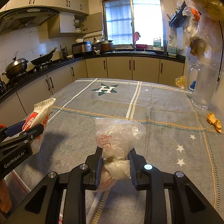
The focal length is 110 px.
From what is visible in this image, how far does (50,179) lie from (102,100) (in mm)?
298

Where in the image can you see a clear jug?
[200, 86]

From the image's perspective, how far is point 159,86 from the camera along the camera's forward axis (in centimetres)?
41.3

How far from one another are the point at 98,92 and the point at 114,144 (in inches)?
12.45

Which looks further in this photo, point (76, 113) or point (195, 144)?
point (76, 113)

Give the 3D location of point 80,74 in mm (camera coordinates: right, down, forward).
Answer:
(-468, -569, 1469)

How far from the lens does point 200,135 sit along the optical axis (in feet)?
0.60

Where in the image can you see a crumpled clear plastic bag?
[116, 136]

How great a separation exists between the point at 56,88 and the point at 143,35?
1670mm

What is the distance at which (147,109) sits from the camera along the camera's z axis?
0.924 ft

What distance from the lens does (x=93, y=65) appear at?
150.5cm

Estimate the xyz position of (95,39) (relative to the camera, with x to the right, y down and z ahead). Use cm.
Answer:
(-32.6, -143.4, 171.0)

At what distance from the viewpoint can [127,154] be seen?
94mm

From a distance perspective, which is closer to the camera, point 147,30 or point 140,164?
point 140,164

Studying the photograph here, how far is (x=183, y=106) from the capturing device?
0.28 metres

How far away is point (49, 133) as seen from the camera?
0.741ft

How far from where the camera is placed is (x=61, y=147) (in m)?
0.19

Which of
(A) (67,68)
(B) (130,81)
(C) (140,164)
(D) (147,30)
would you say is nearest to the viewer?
(C) (140,164)

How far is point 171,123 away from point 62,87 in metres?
1.27
